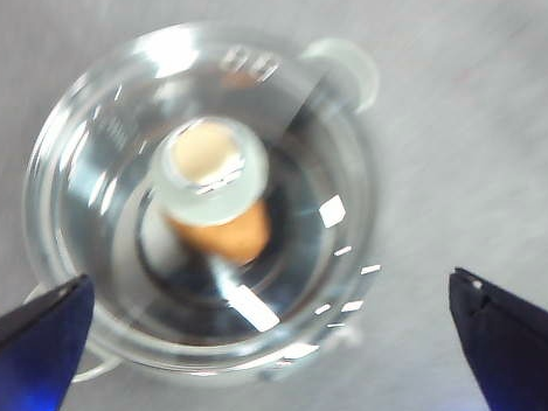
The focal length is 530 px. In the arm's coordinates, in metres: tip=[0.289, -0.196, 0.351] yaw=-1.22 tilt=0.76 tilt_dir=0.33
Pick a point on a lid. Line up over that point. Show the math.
Lid: pixel (200, 180)
Where the gripper would land: (266, 359)
Gap right in the picture ~ -0.038 m
Gap up in the picture ~ 0.089 m
Picture right, in the arm's axes = (cos(yaw), sin(yaw)) = (cos(-1.22), sin(-1.22)) = (0.344, -0.939)
Picture up, in the arm's axes = (-sin(yaw), cos(yaw)) = (0.939, 0.344)
Move = gap right * picture right + gap up * picture up = -0.038 * (0.344, -0.939) + 0.089 * (0.939, 0.344) = (0.070, 0.066) m
Target = tip + move = (0.289, -0.196) + (0.070, 0.066) = (0.359, -0.130) m
Length of the move = sqrt(0.070**2 + 0.066**2) = 0.096 m
Lined up before the move (within 0.02 m)? 0.096 >= 0.02, so no
